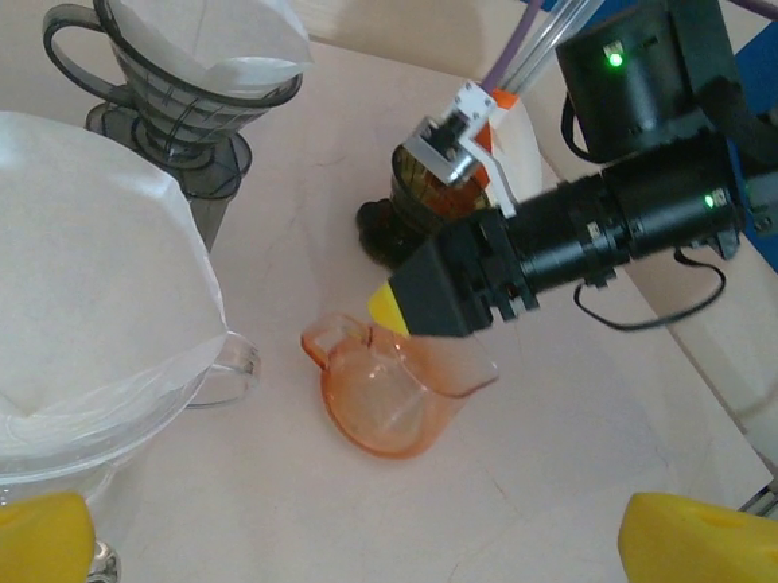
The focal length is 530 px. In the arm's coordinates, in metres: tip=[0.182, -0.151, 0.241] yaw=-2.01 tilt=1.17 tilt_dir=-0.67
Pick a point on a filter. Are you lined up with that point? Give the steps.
Filter: at (38, 269)
Where the gripper would land if it went straight down: below the picture
Gap right in the picture ~ -0.073 m
Gap up in the picture ~ 0.073 m
Picture right, in the arm's axes = (cos(yaw), sin(yaw)) = (cos(-2.01), sin(-2.01)) = (-0.425, -0.905)
Picture up, in the arm's axes = (-sin(yaw), cos(yaw)) = (0.905, -0.425)
Move = gap right * picture right + gap up * picture up = -0.073 * (-0.425, -0.905) + 0.073 * (0.905, -0.425) = (0.097, 0.035) m
Target = tip + move = (0.182, -0.151) + (0.097, 0.035) = (0.279, -0.116) m
Length of the move = sqrt(0.097**2 + 0.035**2) = 0.103 m
Lined up (within 0.02 m)? 0.103 >= 0.02, so no
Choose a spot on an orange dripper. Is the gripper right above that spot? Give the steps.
Orange dripper: at (391, 397)
Where the gripper would land if it went straight down: below the picture
Gap right in the picture ~ 0.151 m
Gap up in the picture ~ 0.179 m
Picture right, in the arm's axes = (cos(yaw), sin(yaw)) = (cos(-2.01), sin(-2.01)) = (-0.425, -0.905)
Picture up, in the arm's axes = (-sin(yaw), cos(yaw)) = (0.905, -0.425)
Move = gap right * picture right + gap up * picture up = 0.151 * (-0.425, -0.905) + 0.179 * (0.905, -0.425) = (0.098, -0.213) m
Target = tip + move = (0.182, -0.151) + (0.098, -0.213) = (0.280, -0.364) m
Length of the move = sqrt(0.098**2 + (-0.213)**2) = 0.234 m
Lined up (within 0.02 m)? 0.234 >= 0.02, so no
